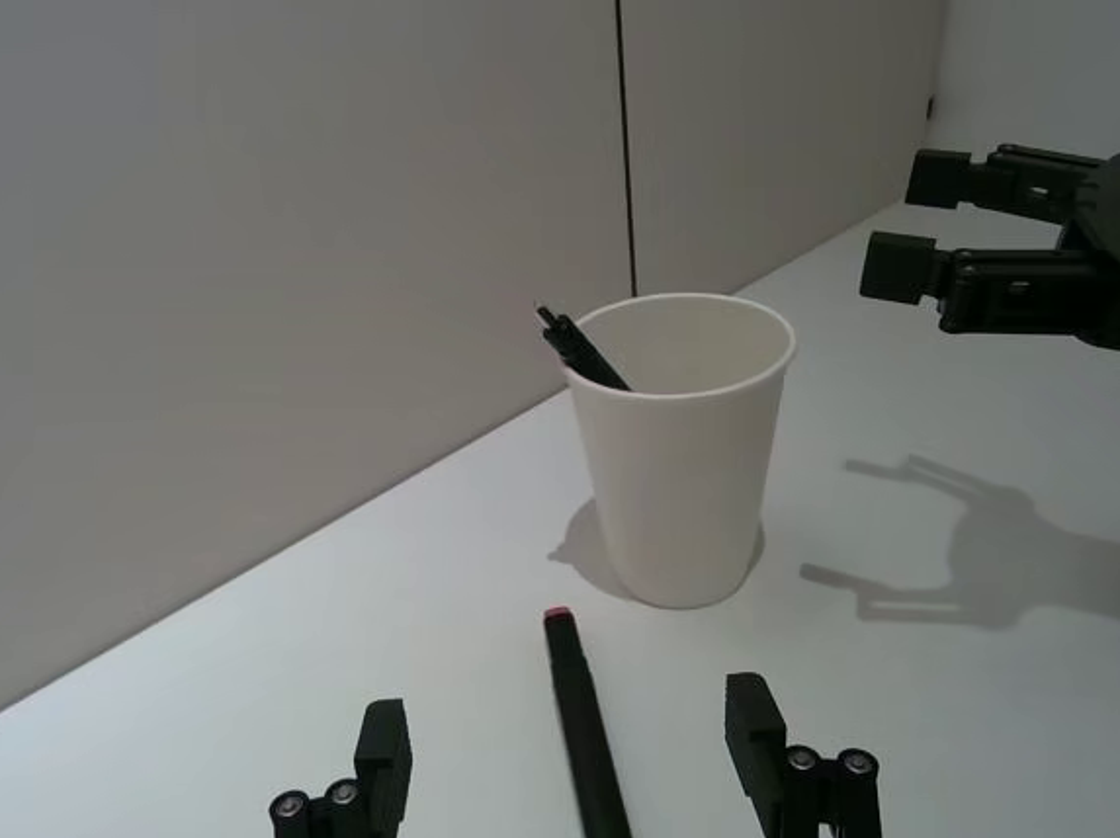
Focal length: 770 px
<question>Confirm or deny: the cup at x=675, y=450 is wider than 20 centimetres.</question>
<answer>No</answer>
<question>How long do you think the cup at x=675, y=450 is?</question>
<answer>12.7 centimetres</answer>
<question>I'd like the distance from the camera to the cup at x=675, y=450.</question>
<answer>26.7 centimetres</answer>
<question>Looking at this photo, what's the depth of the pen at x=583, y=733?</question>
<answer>26.5 centimetres</answer>
